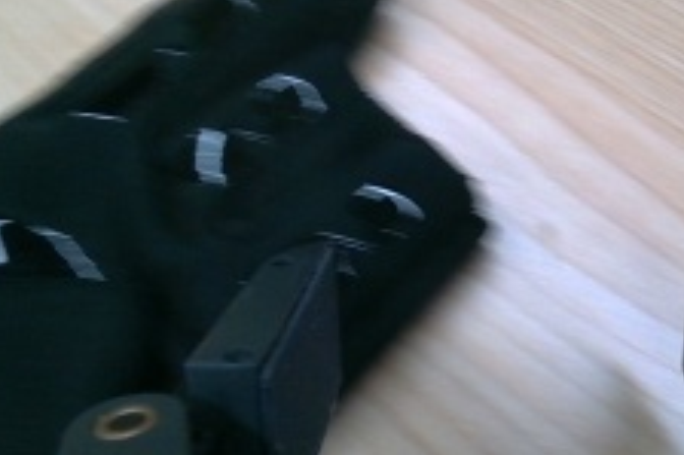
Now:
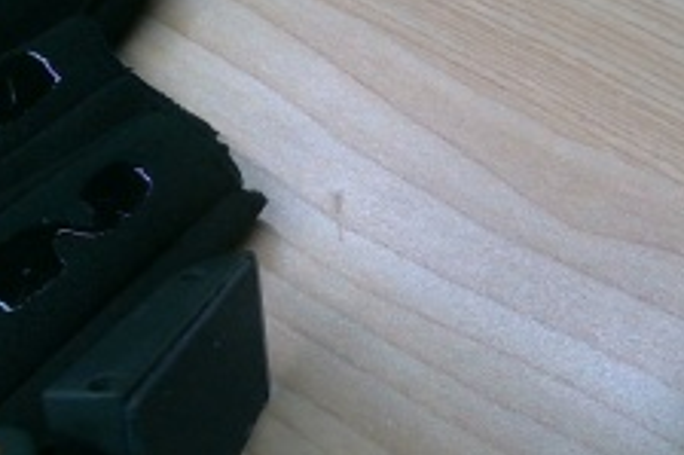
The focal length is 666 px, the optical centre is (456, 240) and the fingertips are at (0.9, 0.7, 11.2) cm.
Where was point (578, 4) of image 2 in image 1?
out of view
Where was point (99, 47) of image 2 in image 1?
[343, 73]
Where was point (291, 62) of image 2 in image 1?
[505, 99]
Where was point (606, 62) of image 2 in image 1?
out of view
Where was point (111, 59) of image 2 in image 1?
[353, 85]
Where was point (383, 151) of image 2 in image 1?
[589, 189]
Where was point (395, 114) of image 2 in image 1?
[598, 157]
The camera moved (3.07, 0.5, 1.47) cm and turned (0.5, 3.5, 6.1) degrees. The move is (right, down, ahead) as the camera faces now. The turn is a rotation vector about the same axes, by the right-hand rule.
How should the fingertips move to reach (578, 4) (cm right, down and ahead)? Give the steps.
In image 1: out of view, so can't triangulate
Estimated depth ≈ 14.4 cm
Right of the camera = (x - centre x) × depth / focal length = (578 - 456) × 14.4 / 666 = 2.6 cm
Down from the camera = (y - centre y) × depth / focal length = (4 - 240) × 14.4 / 666 = -5.1 cm
Offset = (right, down, depth) - fingertips = (2.6, -5.1, 14.4) - (0.9, 0.7, 11.2) = (1.7, -5.8, 3.2) cm
If I closed now, would that point be between the fingertips? no
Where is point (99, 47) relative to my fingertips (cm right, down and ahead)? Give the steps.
In image 1: (343, 73)
Lens distortion: small
With the camera's turn undone = (343, 73) rotated by (-0.5, -3.5, -6.1) degrees = (284, 92)
Parallax in x = 284 - 99 = 185 px
Pixels from centre = 284 - 456 = -172 px
Depth = (focal length × move right - pixels from centre × move ahead) / parallax = (666 × 3.07 - (-172) × 1.47) / 185 = (2044.62 - (-252.84)) / 185 = 2297.46 / 185 = 12.4 cm
Right of the camera = (x - centre x) × depth / focal length = (99 - 456) × 12.4 / 666 = -6.6 cm
Down from the camera = (y - centre y) × depth / focal length = (47 - 240) × 12.4 / 666 = -3.6 cm
Offset = (right, down, depth) - fingertips = (-6.6, -3.6, 12.4) - (0.9, 0.7, 11.2) = (-7.5, -4.3, 1.2) cm
If I closed now, would that point be between the fingertips? no
